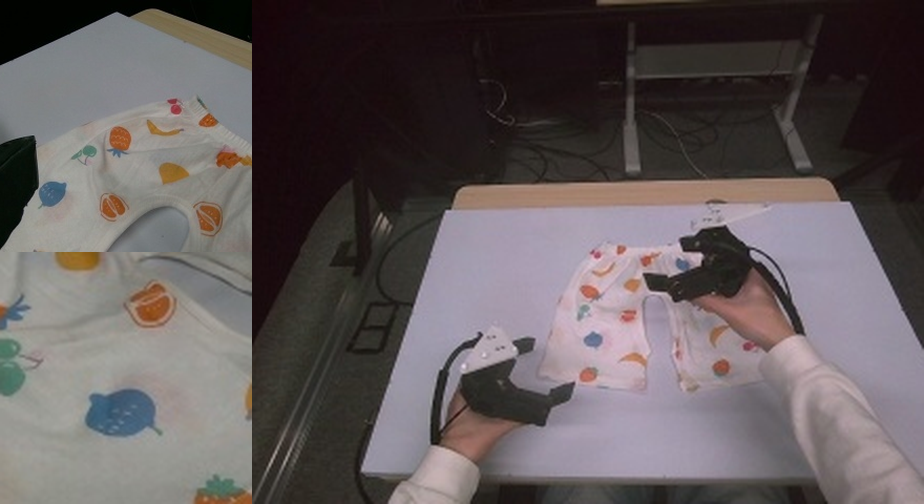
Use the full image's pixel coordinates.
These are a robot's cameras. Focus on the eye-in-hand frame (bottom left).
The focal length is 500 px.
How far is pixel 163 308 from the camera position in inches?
9.78

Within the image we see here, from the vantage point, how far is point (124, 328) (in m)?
0.239

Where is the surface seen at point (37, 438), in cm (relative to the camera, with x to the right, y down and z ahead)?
(-3.3, 2.3, 19.2)

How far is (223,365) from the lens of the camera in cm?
23.0

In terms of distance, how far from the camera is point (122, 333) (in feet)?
0.780

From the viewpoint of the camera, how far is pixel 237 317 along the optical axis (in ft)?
0.874

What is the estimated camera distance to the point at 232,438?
0.197 meters

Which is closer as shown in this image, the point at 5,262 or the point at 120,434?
the point at 120,434

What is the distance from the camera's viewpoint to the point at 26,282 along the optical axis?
267 millimetres

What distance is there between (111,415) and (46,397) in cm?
2.7

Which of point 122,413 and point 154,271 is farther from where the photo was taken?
point 154,271

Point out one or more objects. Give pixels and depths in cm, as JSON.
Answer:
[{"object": "shorts", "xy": [138, 392], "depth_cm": 21.4}]

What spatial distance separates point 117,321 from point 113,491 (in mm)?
94

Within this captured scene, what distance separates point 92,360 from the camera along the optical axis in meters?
0.226

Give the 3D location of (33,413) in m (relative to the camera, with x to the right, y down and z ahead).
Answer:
(-0.036, 0.014, 0.202)

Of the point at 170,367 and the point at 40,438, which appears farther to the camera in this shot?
the point at 170,367

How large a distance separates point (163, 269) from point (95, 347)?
0.091 metres

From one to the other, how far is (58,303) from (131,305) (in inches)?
1.47
